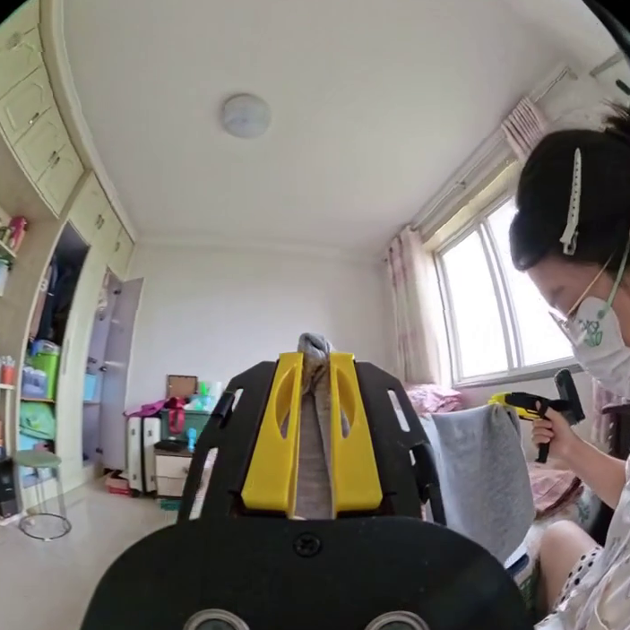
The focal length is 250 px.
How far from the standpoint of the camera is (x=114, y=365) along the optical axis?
7.835 feet

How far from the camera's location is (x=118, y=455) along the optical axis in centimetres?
201.3

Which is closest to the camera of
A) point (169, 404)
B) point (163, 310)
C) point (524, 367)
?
point (524, 367)

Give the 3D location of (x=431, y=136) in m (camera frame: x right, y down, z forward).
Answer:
(1.105, -1.754, 1.979)

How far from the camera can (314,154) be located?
2247mm

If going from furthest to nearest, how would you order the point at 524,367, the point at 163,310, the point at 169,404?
1. the point at 163,310
2. the point at 169,404
3. the point at 524,367

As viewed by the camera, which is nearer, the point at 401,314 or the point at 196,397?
the point at 196,397

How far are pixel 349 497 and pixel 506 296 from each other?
8.586 feet

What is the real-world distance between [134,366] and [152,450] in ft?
3.50

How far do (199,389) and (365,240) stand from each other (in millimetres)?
2873

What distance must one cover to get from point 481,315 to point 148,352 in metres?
3.68

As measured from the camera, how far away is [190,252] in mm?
3119

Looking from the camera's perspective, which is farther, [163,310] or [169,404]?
[163,310]

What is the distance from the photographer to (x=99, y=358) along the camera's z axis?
2.31 m

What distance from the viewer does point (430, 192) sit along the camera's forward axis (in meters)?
2.63

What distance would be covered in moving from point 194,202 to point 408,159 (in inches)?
94.24

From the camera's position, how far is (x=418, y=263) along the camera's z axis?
9.352ft

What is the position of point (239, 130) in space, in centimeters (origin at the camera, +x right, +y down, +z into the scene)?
(-63.9, -162.9, 184.6)

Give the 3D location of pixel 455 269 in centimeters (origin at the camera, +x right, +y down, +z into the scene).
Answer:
(162.3, -56.5, 267.1)

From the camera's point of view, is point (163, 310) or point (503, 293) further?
point (163, 310)

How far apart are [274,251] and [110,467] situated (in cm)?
344.1

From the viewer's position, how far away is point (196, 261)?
309.9 centimetres

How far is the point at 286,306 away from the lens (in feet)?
10.48
